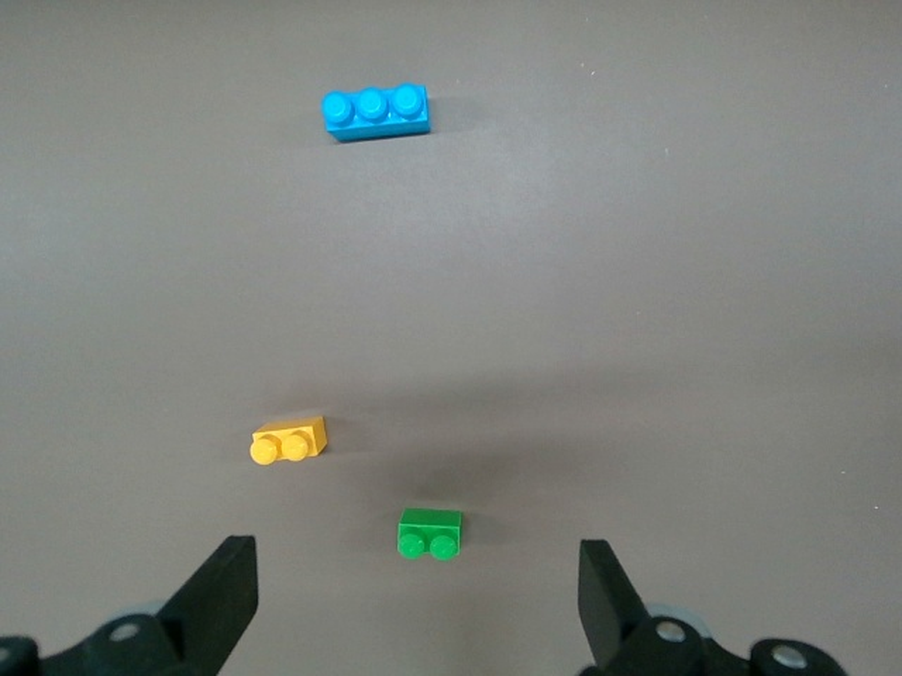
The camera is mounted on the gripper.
On the wrist cam picture, the blue three-stud brick is away from where the fingers aim, vertically, by two hundred thirty-eight millimetres up.
Relative to the jaws, the side-to-side position of the blue three-stud brick is sixty-five millimetres left.
In this image, the yellow block @ 289,440 sits on the gripper's left.
The range from the camera to the green two-stud block @ 430,531 is five hundred forty-six millimetres.
Depth-wise, along the approach, the yellow block @ 289,440 lies in front of the fingers by three hundred fifty-seven millimetres.
Ignoring sideways offset, the blue three-stud brick is ahead of the fingertips along the approach axis by three hundred forty-one millimetres.
